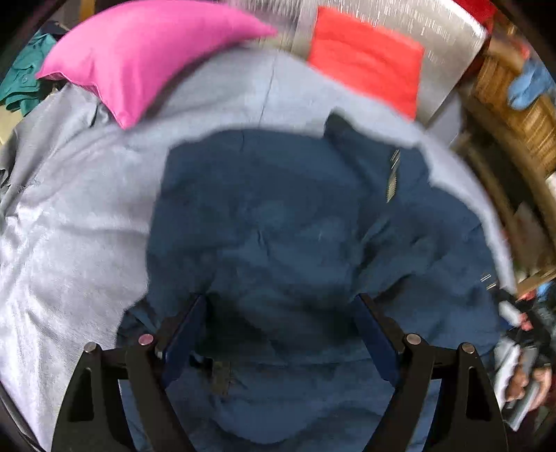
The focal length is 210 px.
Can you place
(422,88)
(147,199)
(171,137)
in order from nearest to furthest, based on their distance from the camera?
(147,199)
(171,137)
(422,88)

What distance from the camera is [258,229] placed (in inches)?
5.91

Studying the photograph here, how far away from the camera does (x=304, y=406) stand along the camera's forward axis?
0.337ft

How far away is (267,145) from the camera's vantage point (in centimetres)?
19.4

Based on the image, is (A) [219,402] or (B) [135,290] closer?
(A) [219,402]

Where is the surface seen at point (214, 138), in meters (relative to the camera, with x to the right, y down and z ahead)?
(-0.062, -0.100, 0.189)

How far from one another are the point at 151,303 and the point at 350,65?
717mm

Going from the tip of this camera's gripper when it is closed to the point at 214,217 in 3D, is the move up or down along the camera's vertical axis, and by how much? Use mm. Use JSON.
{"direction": "up", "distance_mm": 50}

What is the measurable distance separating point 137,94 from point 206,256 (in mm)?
261

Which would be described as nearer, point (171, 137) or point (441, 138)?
point (171, 137)

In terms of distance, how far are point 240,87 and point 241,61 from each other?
0.240ft

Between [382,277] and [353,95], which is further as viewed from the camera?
[353,95]

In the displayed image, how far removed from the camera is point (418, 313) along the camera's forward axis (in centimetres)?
12.2

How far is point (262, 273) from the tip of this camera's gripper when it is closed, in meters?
0.02

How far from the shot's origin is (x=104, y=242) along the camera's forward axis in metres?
0.14

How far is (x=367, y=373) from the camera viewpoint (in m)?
0.11

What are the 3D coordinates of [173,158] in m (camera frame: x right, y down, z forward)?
(-0.098, -0.076, 0.176)

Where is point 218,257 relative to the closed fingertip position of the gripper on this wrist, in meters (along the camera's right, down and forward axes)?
(-0.039, -0.022, 0.007)

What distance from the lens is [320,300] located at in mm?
135

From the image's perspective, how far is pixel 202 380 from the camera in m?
0.10

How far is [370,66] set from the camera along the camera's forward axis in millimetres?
452

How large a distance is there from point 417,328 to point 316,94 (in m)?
0.42

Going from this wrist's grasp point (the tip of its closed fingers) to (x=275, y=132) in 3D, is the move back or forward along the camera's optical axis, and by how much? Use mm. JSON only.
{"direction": "forward", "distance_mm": 77}

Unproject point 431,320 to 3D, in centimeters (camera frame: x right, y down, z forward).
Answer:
(11.7, 6.2, 12.1)

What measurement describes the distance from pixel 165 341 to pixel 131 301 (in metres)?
0.09

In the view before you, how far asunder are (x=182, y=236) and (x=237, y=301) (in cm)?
6.0

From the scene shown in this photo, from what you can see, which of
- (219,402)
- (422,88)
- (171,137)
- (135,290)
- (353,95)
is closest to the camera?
(219,402)
